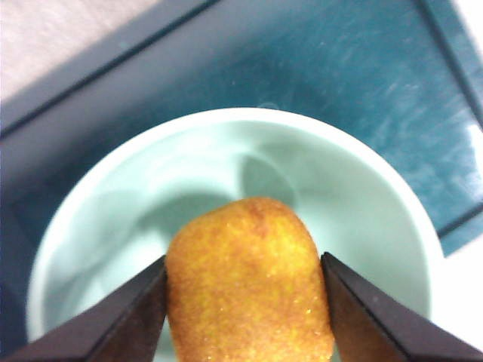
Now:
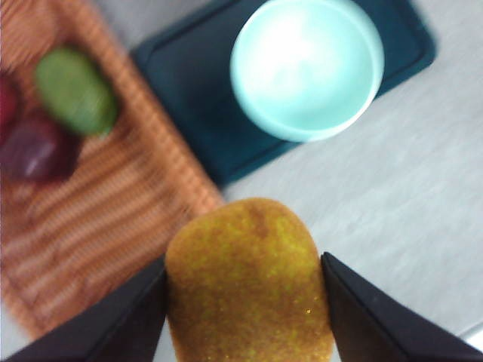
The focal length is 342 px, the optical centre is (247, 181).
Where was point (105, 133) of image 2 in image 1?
out of view
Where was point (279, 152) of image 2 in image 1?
out of view
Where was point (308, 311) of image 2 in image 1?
moved
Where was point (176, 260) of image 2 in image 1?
moved
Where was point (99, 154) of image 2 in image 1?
out of view
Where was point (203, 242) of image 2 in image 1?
moved
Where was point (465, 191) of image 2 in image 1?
out of view
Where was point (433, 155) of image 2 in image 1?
out of view
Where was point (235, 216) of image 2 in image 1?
moved
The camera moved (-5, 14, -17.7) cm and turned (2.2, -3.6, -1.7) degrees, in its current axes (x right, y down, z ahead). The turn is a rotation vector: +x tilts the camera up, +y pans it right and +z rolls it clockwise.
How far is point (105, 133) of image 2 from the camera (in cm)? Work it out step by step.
Same point in image 1: out of view, so can't triangulate
Estimated depth ≈ 30.2 cm
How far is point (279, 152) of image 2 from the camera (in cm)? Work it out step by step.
Same point in image 1: out of view, so can't triangulate
Estimated depth ≈ 34.1 cm
